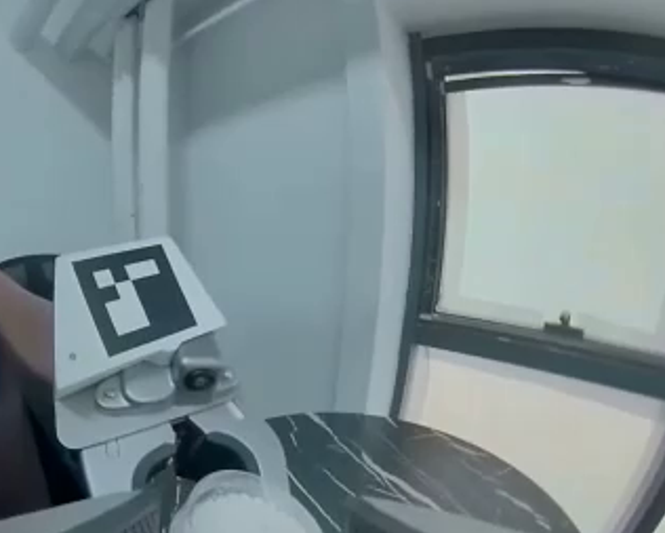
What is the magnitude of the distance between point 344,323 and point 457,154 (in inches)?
25.12

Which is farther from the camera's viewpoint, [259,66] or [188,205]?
[188,205]

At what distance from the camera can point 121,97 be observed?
2.907 ft

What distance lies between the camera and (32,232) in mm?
859

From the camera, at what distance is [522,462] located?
89.6 cm

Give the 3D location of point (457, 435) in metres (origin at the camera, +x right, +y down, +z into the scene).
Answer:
(0.456, 0.550, 1.001)

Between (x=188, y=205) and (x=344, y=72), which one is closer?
(x=344, y=72)

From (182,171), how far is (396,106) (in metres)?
0.752

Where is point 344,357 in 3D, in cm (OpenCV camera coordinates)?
(3.5, 23.0, 80.6)

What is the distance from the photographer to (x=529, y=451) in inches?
35.02

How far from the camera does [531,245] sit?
92.6cm

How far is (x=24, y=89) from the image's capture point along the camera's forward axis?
0.803 m

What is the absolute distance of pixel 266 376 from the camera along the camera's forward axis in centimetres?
94.0

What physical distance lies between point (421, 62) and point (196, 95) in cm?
73.4

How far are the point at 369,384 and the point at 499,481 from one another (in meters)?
0.371

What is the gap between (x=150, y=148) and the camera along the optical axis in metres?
0.852

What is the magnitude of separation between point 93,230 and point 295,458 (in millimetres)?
1167

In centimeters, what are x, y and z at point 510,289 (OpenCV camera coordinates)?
(54.3, 5.3, 96.1)

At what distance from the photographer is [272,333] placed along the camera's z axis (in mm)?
921

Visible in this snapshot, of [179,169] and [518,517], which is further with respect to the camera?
[179,169]

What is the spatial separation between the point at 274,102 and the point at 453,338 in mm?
859
